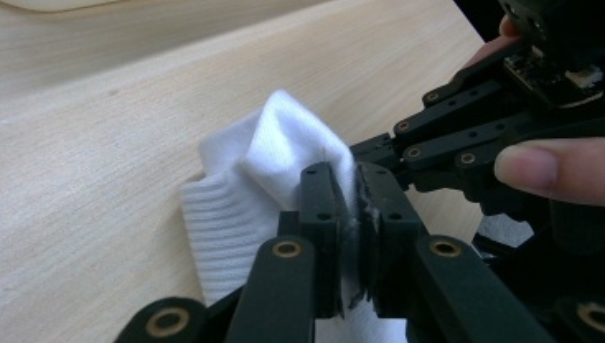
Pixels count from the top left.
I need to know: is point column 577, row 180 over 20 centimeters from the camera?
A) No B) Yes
A) No
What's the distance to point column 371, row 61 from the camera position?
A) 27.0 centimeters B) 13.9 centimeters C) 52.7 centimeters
A) 27.0 centimeters
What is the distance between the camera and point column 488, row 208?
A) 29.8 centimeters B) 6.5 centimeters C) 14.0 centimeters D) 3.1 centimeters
C) 14.0 centimeters
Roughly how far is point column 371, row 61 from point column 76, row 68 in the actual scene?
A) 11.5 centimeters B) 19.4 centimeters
B) 19.4 centimeters
